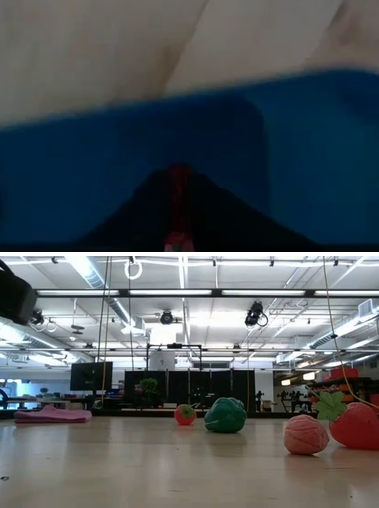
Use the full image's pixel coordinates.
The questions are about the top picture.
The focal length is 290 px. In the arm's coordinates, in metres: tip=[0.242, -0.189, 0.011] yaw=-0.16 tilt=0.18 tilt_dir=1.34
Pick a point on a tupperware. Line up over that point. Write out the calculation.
Tupperware: pixel (328, 143)
Going straight down, the gripper lands at: (172, 173)
Gap right in the picture: about 0.068 m
Gap up in the picture: about 0.013 m
Picture right, in the arm's axes = (cos(yaw), sin(yaw)) = (cos(-0.16), sin(-0.16)) = (0.987, -0.159)
Picture up, in the arm's axes = (-sin(yaw), cos(yaw)) = (0.159, 0.987)
Move = gap right * picture right + gap up * picture up = 0.068 * (0.987, -0.159) + 0.013 * (0.159, 0.987) = (0.069, 0.002) m
Target = tip + move = (0.242, -0.189) + (0.069, 0.002) = (0.311, -0.187) m
Distance to move = sqrt(0.069^2 + 0.002^2) = 0.069 m
Lined up before moving (within 0.02 m)? 0.069 >= 0.02, so no
